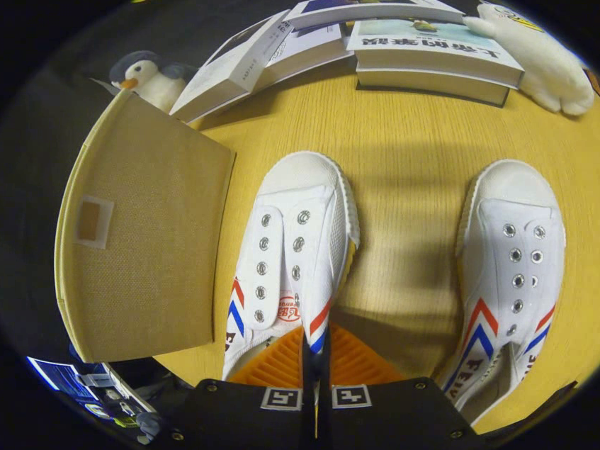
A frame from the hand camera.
- Tell me how far into the scene point <251, 385> sits, measured from the camera. Give it in centimeters. Return JSON.
- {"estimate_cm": 6.5}
- Next, the distance between point <427, 149> and point <214, 336>. Give it in centimeters. Return JSON.
- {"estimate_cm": 32.1}
- Could you figure out which of the table at <409, 148> and point <183, 361> is farther away? Return JSON.
- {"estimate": "point <183, 361>"}
